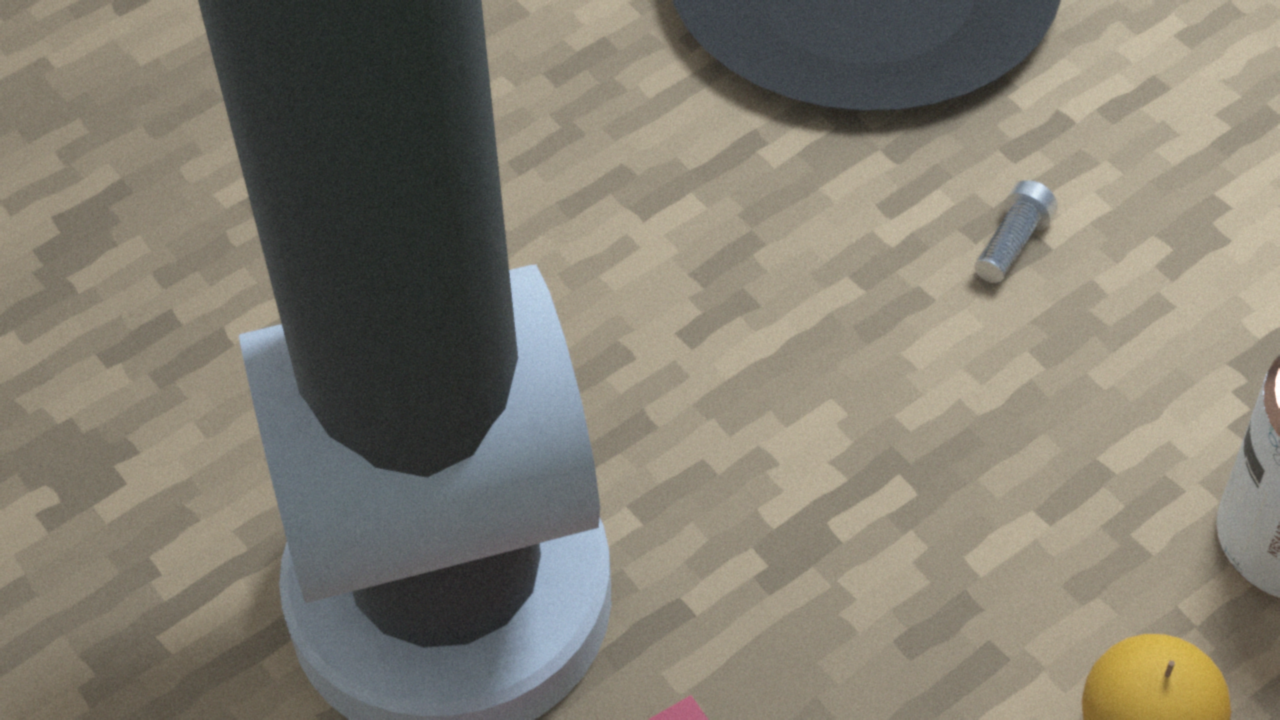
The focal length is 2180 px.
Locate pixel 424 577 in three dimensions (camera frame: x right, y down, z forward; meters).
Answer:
(-0.087, 0.087, 0.875)

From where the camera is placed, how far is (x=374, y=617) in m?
0.92

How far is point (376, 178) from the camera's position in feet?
2.18

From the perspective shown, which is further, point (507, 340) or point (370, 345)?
point (507, 340)

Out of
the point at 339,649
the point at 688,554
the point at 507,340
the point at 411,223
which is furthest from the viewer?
the point at 688,554

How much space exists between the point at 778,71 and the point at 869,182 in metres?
0.08

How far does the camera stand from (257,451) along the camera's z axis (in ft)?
3.36

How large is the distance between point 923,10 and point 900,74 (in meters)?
0.06

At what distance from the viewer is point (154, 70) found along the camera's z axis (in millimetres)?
1172

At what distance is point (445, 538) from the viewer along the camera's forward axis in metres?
0.83

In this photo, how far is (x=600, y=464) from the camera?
1016mm

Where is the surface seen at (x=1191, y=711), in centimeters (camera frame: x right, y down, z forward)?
(22.2, 14.2, 87.7)

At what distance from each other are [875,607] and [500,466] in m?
0.23

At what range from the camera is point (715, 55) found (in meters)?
1.15

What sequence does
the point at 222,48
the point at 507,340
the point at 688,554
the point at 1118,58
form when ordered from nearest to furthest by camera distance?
the point at 222,48 < the point at 507,340 < the point at 688,554 < the point at 1118,58

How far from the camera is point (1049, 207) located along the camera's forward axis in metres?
1.08

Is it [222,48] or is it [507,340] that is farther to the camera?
[507,340]

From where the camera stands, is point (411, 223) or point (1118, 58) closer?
point (411, 223)

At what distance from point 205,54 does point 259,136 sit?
539 millimetres

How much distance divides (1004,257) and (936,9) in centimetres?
18.5

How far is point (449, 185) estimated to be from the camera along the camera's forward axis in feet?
2.26

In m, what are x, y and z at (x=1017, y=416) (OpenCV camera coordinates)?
(0.178, 0.027, 1.027)

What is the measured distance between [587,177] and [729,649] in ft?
0.93
